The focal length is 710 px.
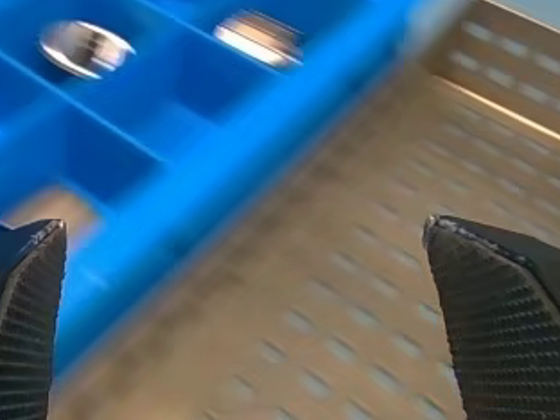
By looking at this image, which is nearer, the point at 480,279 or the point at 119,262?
the point at 480,279

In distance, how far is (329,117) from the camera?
0.867 ft

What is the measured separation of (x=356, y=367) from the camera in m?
0.223

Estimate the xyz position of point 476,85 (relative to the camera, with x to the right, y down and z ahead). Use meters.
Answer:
(0.084, -0.055, 0.324)

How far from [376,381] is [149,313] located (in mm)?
70

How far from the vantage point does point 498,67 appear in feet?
1.048

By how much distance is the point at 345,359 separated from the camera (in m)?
0.223

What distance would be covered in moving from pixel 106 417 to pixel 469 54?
0.220 m

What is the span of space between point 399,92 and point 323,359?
13.2 cm

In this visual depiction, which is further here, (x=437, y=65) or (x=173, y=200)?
(x=437, y=65)

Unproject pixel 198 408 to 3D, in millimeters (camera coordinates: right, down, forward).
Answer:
(-23, 55, 201)

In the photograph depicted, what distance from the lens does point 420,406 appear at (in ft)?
0.722

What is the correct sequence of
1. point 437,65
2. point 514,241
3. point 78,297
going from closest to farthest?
point 514,241, point 78,297, point 437,65

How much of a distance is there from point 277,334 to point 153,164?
64 millimetres

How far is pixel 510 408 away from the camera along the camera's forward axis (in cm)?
8.6

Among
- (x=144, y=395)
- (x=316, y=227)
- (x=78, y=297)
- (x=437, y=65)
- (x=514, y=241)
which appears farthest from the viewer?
(x=437, y=65)

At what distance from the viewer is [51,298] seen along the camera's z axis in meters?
0.090

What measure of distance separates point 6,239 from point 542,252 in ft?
0.212

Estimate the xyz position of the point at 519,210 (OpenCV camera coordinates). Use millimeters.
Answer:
(88, 0, 284)

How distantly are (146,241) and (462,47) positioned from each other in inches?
7.81

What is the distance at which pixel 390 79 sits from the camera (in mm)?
306

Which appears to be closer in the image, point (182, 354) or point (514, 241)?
point (514, 241)

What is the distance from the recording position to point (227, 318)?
22.0 centimetres
